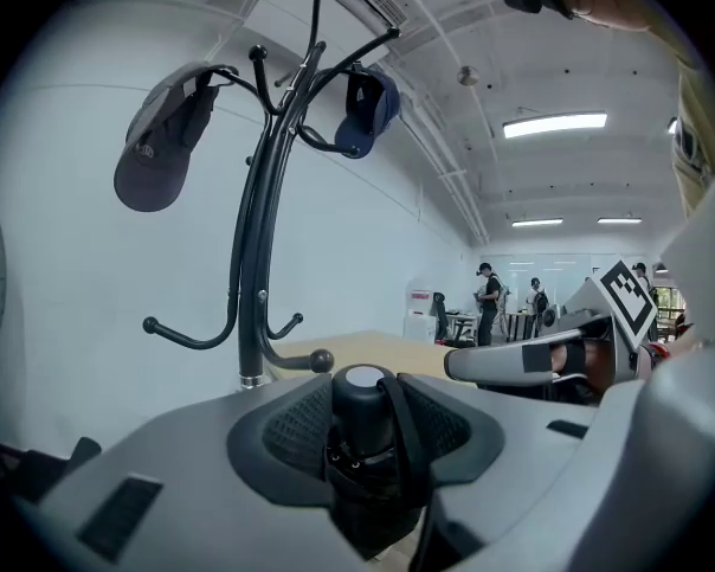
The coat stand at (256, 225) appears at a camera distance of 0.7 ft.
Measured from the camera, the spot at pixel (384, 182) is 6.0 ft away.
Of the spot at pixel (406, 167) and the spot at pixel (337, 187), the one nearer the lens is the spot at pixel (337, 187).
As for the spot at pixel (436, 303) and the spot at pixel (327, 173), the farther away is the spot at pixel (436, 303).
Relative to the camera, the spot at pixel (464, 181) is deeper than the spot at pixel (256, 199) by 6.8 ft.
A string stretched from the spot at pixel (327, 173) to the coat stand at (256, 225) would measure 4.5 ft.
